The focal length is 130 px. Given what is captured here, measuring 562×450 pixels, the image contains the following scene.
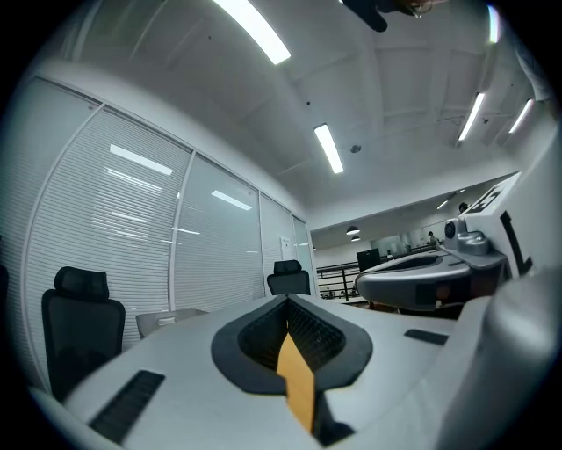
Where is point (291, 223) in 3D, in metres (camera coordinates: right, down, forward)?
(0.174, -0.087, 2.891)

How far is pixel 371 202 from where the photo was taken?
3.129 metres

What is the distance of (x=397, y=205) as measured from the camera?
275.3 cm

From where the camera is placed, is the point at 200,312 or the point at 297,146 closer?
the point at 200,312

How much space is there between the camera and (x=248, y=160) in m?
2.045

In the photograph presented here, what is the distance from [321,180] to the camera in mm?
3813

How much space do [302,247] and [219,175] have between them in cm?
233.9

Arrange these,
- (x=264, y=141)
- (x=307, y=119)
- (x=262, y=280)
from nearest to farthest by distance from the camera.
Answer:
(x=262, y=280) < (x=307, y=119) < (x=264, y=141)

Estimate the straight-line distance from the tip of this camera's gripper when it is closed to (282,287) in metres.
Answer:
1.475

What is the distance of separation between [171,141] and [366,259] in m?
3.323

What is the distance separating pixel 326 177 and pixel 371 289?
4.100 meters

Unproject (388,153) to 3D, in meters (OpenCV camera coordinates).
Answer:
(3.029, -2.141, 2.918)

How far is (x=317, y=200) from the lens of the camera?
153.86 inches

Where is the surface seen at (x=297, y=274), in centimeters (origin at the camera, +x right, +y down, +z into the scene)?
(17.3, 58.0, 157.7)

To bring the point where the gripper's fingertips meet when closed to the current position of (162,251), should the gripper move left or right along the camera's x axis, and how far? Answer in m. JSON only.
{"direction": "left", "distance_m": 0.924}

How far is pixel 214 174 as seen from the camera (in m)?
1.407

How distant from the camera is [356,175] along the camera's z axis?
3395 millimetres

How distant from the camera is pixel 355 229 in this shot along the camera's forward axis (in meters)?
4.661

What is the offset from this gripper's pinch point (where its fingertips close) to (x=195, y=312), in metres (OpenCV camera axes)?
(-0.381, 0.308, 0.336)

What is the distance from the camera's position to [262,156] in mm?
2488

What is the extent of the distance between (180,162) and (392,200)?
167.89 inches

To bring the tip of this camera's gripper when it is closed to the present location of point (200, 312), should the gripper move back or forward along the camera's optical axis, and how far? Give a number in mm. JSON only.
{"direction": "forward", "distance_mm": 340}

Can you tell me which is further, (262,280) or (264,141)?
(264,141)

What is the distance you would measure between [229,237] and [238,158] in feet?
4.101

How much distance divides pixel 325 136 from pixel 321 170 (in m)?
1.761

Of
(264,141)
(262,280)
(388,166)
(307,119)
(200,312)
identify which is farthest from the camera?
(388,166)

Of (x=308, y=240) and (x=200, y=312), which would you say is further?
(x=308, y=240)
